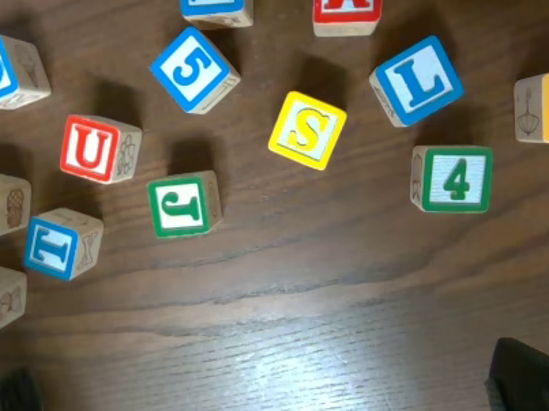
If you removed whichever of the yellow-faced cube at [311, 121] or the red-framed cube at [101, 140] is further left in the image, which would remain?
A) the yellow-faced cube
B) the red-framed cube

A

Putting the yellow-faced cube at [311, 121] into the spot the red-framed cube at [101, 140] currently occupies means moving it which way in the image, left or right?
A) left
B) right

A

